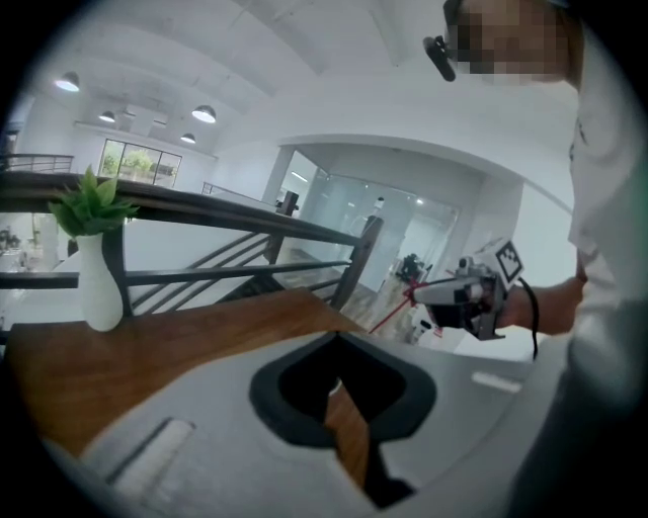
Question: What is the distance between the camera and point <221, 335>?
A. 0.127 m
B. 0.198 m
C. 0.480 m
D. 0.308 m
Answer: D

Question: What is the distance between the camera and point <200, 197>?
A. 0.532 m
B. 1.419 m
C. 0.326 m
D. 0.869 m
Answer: C

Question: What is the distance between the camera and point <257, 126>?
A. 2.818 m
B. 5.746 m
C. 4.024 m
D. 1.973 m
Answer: A

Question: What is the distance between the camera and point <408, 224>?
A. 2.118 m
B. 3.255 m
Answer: B

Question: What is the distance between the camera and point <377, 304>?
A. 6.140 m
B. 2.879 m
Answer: B

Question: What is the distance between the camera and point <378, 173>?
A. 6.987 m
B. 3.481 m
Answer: B

